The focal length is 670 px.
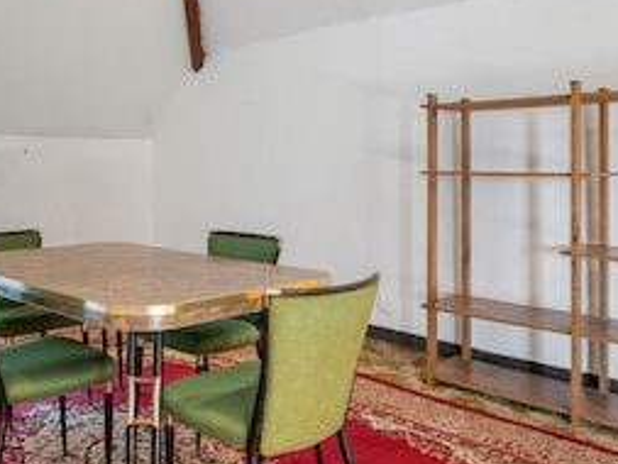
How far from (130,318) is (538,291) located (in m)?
2.86

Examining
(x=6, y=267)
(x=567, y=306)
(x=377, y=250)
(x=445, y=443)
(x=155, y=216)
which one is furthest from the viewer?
(x=155, y=216)

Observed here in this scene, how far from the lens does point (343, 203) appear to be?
16.3ft

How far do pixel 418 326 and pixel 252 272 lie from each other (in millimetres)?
2285

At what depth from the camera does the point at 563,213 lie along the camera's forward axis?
403 centimetres

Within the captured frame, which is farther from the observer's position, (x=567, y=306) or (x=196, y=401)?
(x=567, y=306)

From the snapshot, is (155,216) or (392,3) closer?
(392,3)

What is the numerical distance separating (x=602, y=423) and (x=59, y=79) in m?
4.10

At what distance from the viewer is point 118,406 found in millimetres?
3393

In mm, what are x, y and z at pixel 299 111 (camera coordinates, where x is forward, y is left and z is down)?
(5161, 103, -942)

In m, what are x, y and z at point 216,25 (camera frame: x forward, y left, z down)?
(5.35, 0.78, -1.71)

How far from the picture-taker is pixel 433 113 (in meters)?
3.87

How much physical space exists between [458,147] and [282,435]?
274cm

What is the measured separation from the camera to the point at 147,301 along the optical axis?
200 cm

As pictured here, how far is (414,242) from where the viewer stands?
15.3 feet

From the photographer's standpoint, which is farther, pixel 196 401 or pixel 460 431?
pixel 460 431

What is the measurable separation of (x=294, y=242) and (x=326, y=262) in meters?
0.32

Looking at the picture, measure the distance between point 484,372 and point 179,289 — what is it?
94.7 inches

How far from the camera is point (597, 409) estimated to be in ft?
11.8

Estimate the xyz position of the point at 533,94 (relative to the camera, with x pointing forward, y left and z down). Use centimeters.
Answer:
(403, -124, -80)

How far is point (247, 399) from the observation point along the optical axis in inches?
85.9

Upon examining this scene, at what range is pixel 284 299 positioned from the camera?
6.09ft

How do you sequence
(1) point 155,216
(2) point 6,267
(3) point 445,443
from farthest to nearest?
(1) point 155,216
(3) point 445,443
(2) point 6,267
